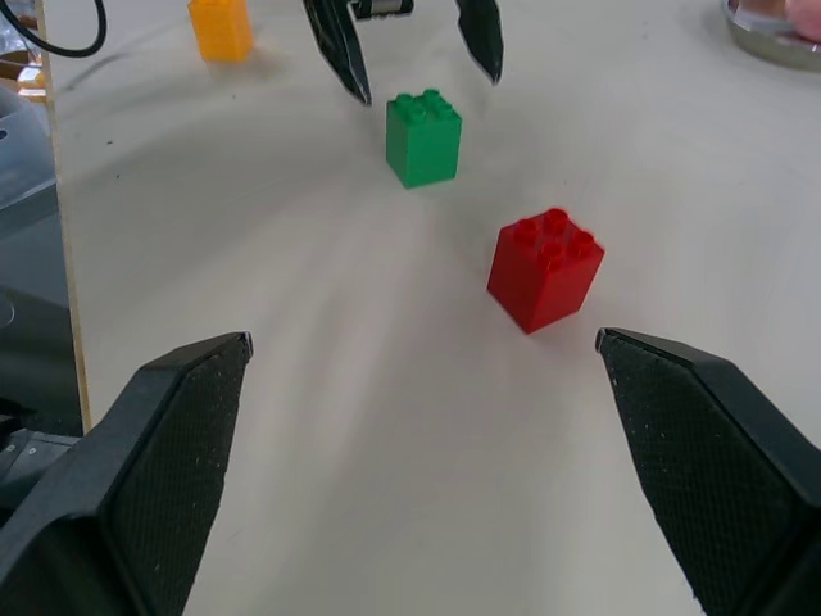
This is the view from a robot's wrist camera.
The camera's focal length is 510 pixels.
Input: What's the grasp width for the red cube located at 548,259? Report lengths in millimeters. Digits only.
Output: 46
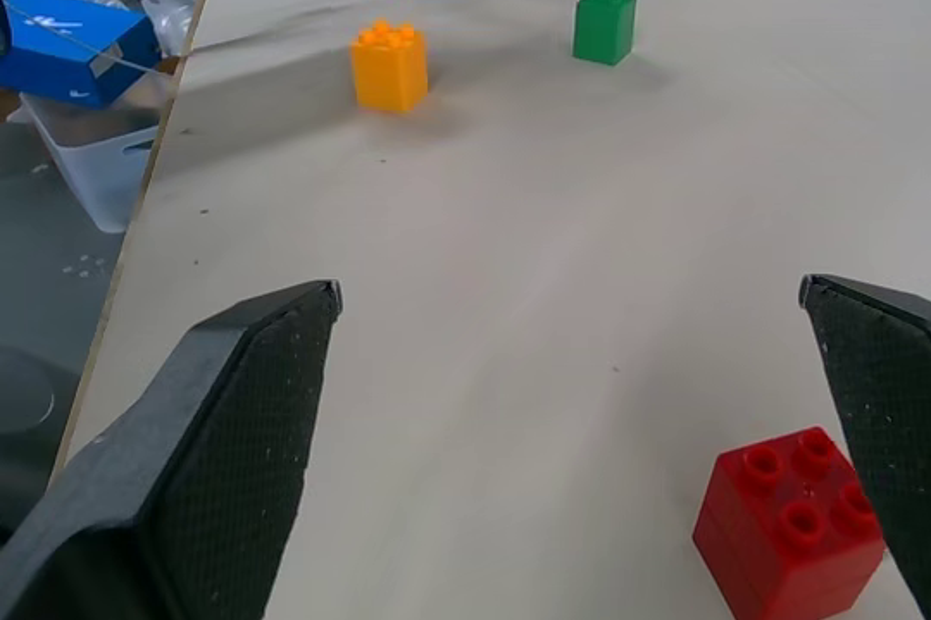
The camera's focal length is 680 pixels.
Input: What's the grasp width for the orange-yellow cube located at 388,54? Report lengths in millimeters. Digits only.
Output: 40
